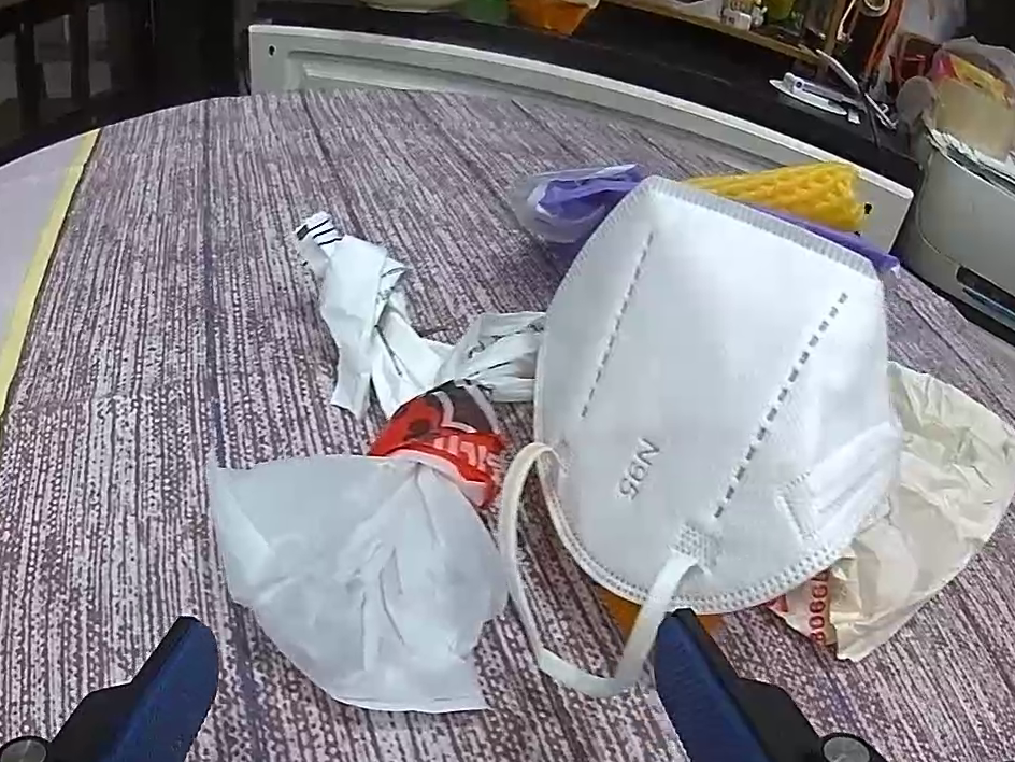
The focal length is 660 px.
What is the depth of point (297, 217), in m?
0.320
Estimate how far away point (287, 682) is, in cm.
15.8
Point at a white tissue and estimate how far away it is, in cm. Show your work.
Pixel: (366, 565)
Opposite edges: (356, 456), (356, 705)
Apparent size = 705 − 456 = 249 px
Physical size ≈ 6.0 cm
Depth = focal length × physical size / apparent size = 660 × 6.0 / 249 = 15.9 cm
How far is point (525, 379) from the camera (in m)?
0.214
